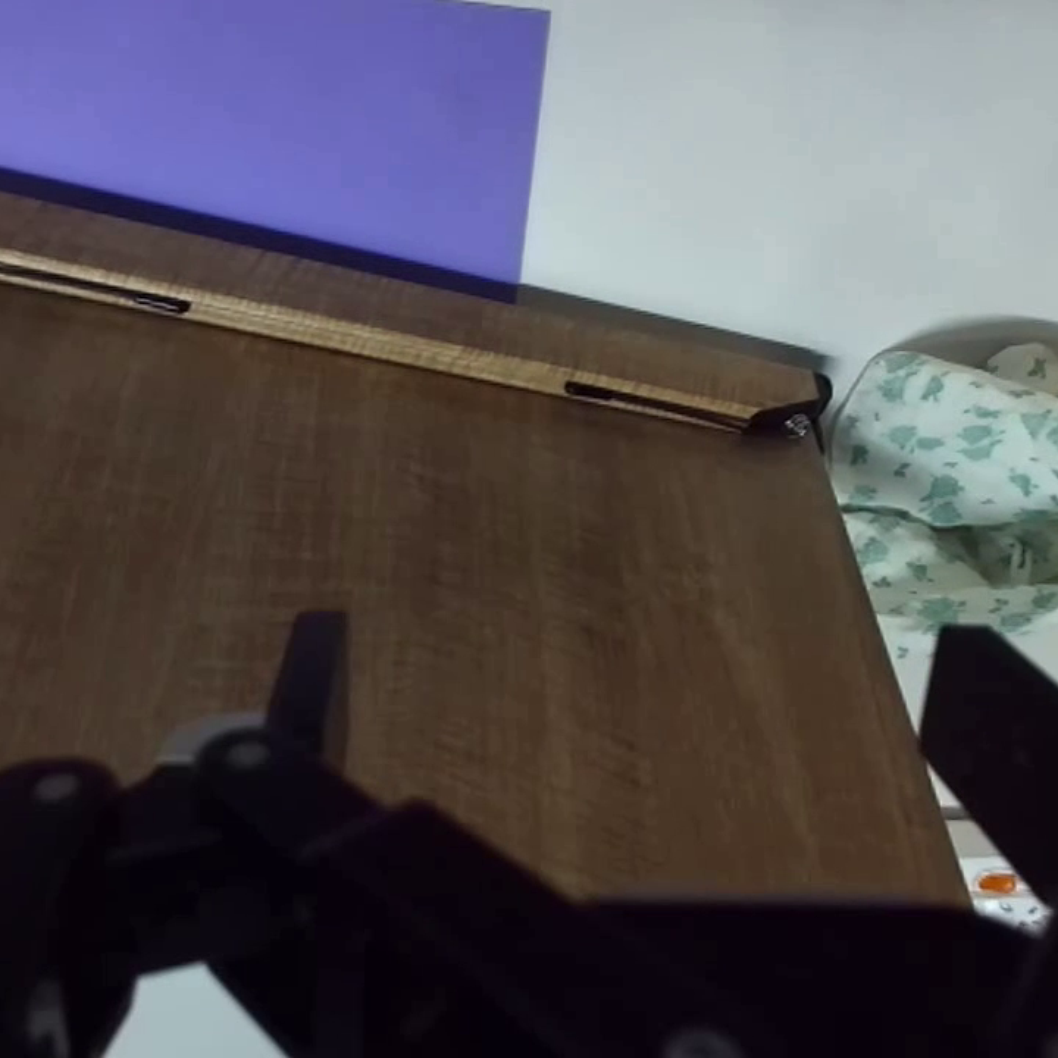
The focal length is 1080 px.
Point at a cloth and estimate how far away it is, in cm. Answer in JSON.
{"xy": [964, 441], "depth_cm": 49.0}
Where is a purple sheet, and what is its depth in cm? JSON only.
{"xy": [215, 118], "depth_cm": 43.3}
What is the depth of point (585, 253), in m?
0.473
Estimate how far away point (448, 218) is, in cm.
46.0
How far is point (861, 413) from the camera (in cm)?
50.7
